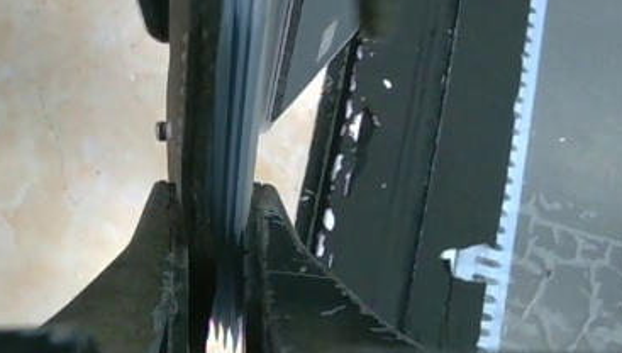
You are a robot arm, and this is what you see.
### Tell me the distance from the camera to the point at <558, 163>. Give it in cm. Reply in plain English.
Looking through the camera, the point at <558, 163> is about 50.7 centimetres away.

### Depth reading at the point at <100, 258>, in cm? Reply in plain English.
The distance from the camera to the point at <100, 258> is 39.3 centimetres.

### Verify: the point at <360, 250> has smaller depth from the camera than the point at <246, 226>. Yes or no?
No

### Which of these is closer to the viewer: the point at <16, 99> or the point at <414, 146>? Reply in plain English.
Between the point at <16, 99> and the point at <414, 146>, the one more in the foreground is the point at <16, 99>.

